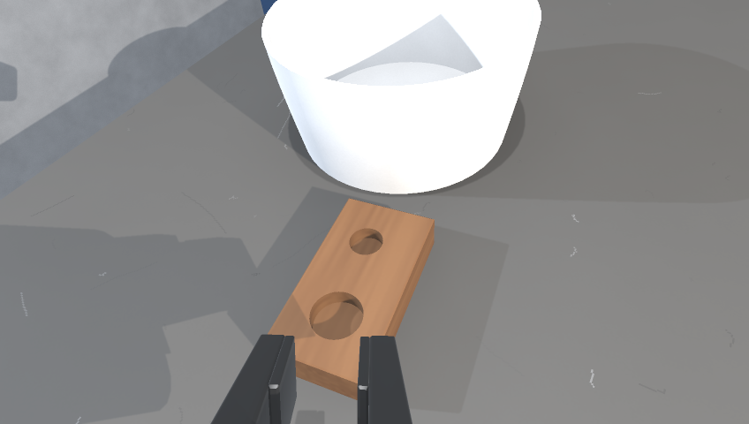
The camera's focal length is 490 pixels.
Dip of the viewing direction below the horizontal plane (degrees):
48 degrees
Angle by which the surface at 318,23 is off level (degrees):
83 degrees
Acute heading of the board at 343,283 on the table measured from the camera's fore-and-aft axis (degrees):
27 degrees
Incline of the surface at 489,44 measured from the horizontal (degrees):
82 degrees
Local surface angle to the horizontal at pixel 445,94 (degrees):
86 degrees
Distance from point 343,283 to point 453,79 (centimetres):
8 cm
